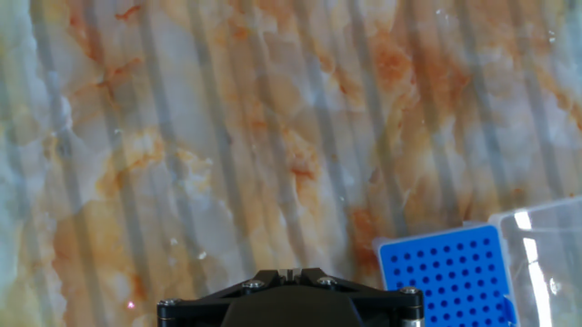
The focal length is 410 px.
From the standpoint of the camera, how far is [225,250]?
1.038 feet

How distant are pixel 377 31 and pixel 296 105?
3.34 inches

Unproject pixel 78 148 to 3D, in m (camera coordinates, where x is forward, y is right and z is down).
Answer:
(0.319, -0.167, -0.016)

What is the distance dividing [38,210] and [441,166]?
0.31 m

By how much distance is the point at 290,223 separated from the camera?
316mm

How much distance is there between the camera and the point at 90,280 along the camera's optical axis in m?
0.32

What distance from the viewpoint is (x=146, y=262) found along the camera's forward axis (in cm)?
31.7

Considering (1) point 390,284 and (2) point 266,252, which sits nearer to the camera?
(1) point 390,284

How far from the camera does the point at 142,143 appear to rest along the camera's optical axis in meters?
0.32

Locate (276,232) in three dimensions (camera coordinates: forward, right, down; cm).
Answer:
(31.6, -1.4, 4.9)

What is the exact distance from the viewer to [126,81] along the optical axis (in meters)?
0.32

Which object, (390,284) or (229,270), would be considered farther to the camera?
(229,270)

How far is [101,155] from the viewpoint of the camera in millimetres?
318

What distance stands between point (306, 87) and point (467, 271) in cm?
17.5

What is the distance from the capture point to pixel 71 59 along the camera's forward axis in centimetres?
31.9

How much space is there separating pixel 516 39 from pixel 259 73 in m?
0.20

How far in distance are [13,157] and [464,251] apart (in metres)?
0.34

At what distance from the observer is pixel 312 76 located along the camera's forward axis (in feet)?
1.04

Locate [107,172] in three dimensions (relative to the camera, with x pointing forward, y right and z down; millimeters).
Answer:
(318, -144, 2)

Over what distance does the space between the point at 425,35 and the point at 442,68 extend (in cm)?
2.8

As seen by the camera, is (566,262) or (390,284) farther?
(566,262)
